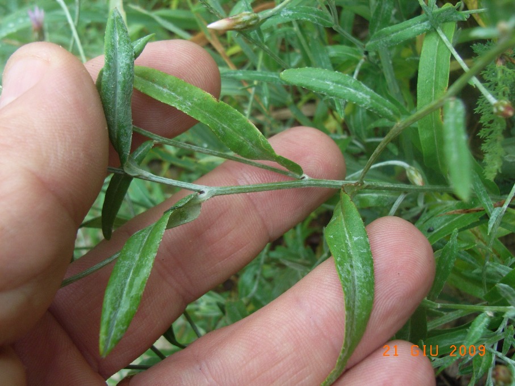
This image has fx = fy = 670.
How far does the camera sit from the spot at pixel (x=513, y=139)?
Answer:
17.3 centimeters from the camera.
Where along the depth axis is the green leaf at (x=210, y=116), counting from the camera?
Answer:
Its depth is about 16.4 centimeters.
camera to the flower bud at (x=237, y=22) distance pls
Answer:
The camera is 15.7 centimeters from the flower bud at (x=237, y=22).
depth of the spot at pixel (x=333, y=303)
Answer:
Maybe 17.0 centimeters.
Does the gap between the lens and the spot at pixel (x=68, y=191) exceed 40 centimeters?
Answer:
no
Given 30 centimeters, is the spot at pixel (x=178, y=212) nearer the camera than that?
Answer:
yes
